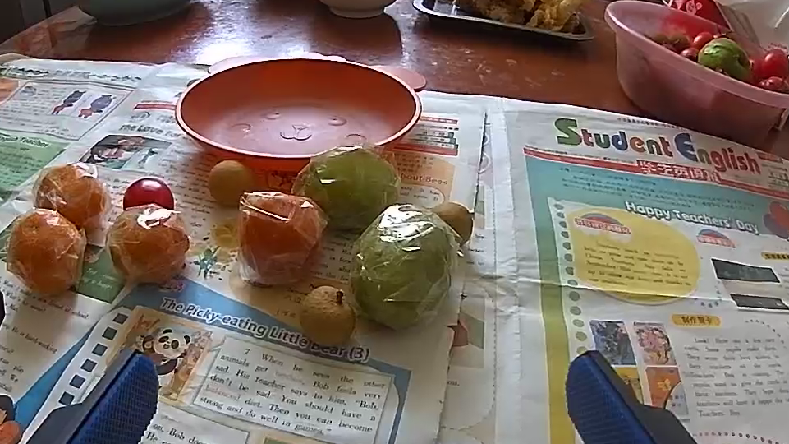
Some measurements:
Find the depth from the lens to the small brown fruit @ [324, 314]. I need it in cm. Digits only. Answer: 19.8
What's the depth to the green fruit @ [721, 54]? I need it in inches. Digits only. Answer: 12.5
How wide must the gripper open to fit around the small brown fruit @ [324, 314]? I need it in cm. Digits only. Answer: 2.2
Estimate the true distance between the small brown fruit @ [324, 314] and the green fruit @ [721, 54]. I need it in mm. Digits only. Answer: 370
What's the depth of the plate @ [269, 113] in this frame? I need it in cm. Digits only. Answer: 34.9
